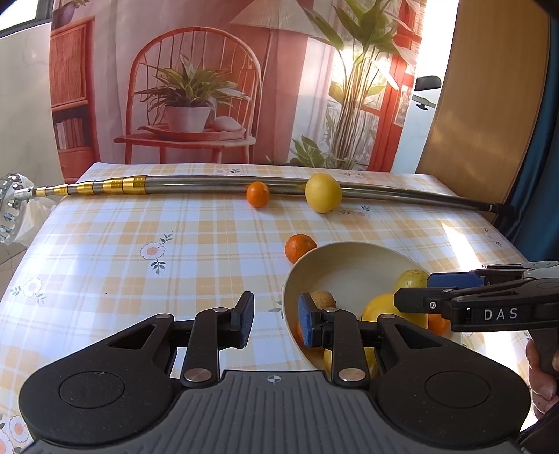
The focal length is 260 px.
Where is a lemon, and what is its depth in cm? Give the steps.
Location: (323, 191)
Opposite edges: (310, 177), (334, 208)
Span in pixels = √((334 - 310)² + (208 - 177)²) = 39 px
Real span ≈ 5.9 cm
Depth = focal length × real span / span in pixels = 260 × 5.9 / 39 = 39.3 cm
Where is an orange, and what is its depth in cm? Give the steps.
Location: (257, 191)
Opposite edges: (257, 181), (257, 208)
Span in pixels = 208 - 181 = 27 px
Real span ≈ 4.0 cm
Depth = focal length × real span / span in pixels = 260 × 4.0 / 27 = 38.5 cm
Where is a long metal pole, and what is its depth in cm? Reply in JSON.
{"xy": [136, 185], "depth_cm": 36.7}
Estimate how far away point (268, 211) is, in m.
0.388
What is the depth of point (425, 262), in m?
0.337
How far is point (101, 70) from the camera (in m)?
0.541
